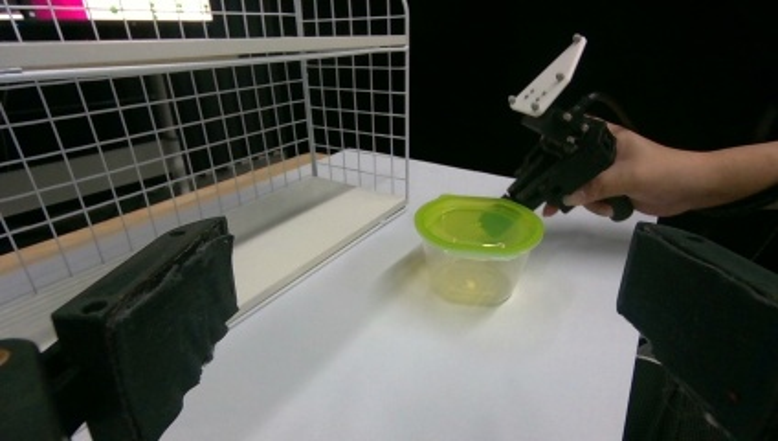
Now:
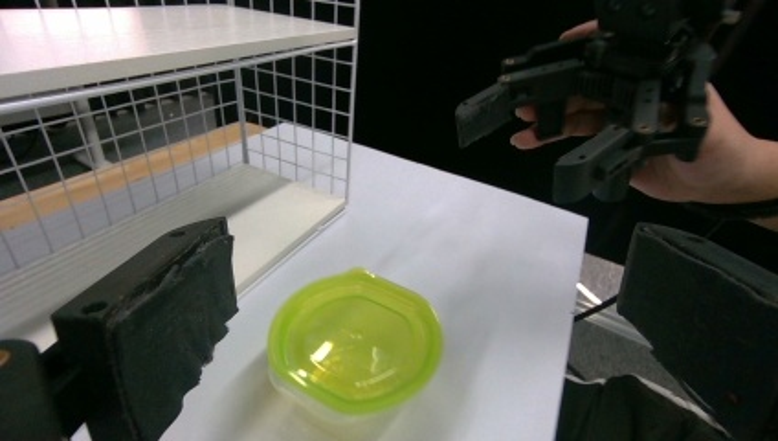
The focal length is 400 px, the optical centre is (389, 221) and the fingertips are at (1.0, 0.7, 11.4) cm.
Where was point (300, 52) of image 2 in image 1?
[357, 52]
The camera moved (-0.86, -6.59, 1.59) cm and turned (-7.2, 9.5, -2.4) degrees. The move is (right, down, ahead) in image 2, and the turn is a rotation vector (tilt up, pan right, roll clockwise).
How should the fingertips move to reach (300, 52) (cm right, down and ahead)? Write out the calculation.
In image 1: (357, 52)
Lens distortion: small
Without the rotation = (357, 52) rotated by (7.2, -9.5, 2.4) degrees = (293, -20)
Disparity in y = -20 - 52 = -72 px
Pixels from centre = -20 - 221 = -241 px
Depth = (focal length * move down - pixels from centre * move ahead) / disparity = (400 * (-6.59) - (-241) * 1.59) / (-72) = (-2636 - (-383.19)) / (-72) = -2252.81 / (-72) = 31.3 cm
Right of the camera = (x - centre x) * depth / focal length = (300 - 389) * 31.3 / 400 = -7.0 cm
Down from the camera = (y - centre y) * depth / focal length = (52 - 221) * 31.3 / 400 = -13.2 cm
From the fingertips = (right, down, depth) - fingertips = (-7.0, -13.2, 31.3) - (1.0, 0.7, 11.4) = (-8.0, -13.9, 19.9) cm
If I closed now, would that point be between the fingertips? no
